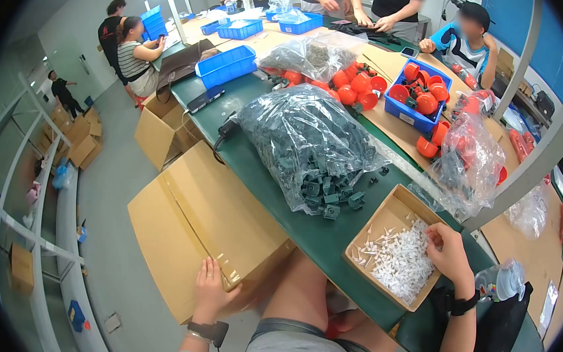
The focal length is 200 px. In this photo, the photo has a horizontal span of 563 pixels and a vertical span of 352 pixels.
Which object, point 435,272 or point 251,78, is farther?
point 251,78

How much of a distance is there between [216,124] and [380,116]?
51.6 cm

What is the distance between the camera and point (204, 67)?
78.2cm

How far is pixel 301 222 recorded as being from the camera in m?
0.41

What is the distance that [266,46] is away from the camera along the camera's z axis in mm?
930

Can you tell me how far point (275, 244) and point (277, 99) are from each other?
35.1cm

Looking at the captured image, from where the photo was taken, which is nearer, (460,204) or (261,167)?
(460,204)

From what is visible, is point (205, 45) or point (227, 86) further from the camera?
point (205, 45)

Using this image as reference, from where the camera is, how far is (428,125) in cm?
45.5

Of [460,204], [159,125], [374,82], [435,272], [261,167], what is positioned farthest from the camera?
[159,125]

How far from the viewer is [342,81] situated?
0.56 meters

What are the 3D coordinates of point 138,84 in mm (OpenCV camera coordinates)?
(-1226, -777, 1290)

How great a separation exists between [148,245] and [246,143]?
41.7 cm

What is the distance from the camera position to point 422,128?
48.3cm

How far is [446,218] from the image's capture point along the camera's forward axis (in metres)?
0.35

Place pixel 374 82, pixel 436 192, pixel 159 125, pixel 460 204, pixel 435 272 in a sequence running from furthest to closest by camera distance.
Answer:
pixel 159 125 > pixel 374 82 > pixel 436 192 > pixel 460 204 > pixel 435 272

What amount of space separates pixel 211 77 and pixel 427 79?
30.95 inches

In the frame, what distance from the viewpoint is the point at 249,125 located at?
1.595 feet

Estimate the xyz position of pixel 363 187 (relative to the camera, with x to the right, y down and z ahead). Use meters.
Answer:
(0.185, 0.026, 0.436)

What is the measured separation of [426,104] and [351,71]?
29.1 cm

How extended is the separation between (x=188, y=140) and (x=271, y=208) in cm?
57.2

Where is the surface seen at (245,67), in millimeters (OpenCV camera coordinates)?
(-146, -432, 724)

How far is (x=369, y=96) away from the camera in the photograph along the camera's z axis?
54.3 cm
